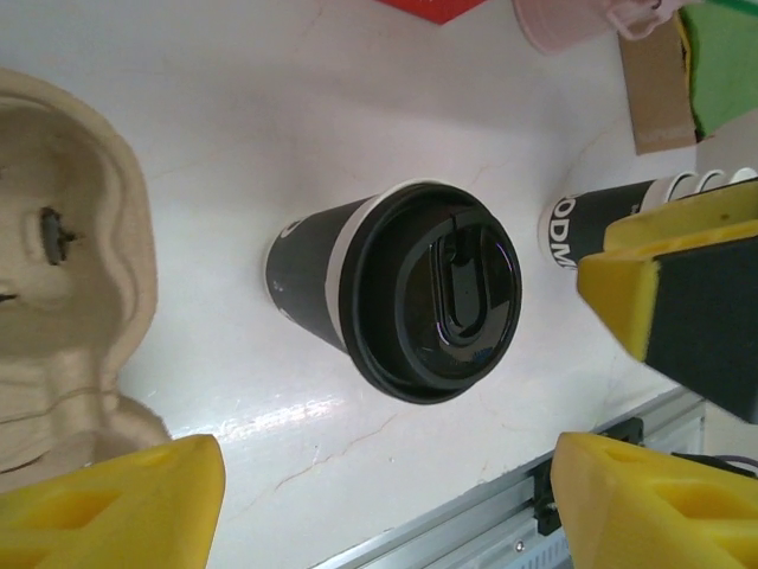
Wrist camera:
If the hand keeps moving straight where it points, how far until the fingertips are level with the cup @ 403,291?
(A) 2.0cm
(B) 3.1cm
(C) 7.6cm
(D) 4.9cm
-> (C) 7.6cm
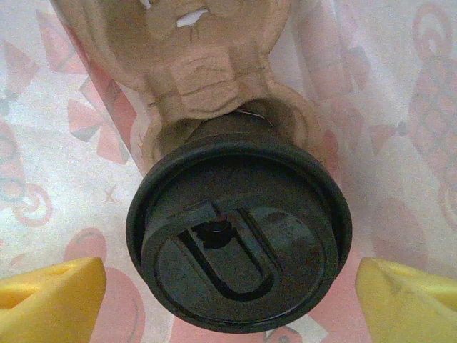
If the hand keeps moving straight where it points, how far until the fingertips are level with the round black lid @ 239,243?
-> 0.6cm
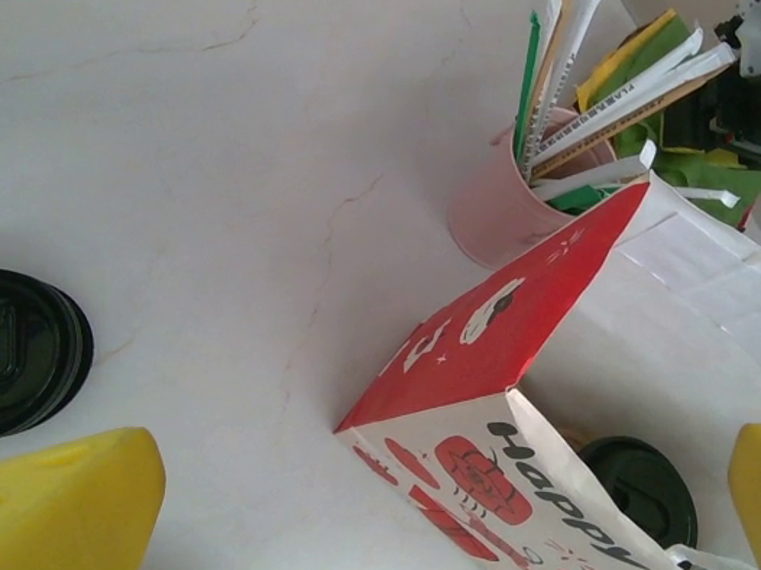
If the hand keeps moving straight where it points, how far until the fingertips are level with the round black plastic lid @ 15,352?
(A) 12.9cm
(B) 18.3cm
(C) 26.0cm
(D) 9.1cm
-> (B) 18.3cm
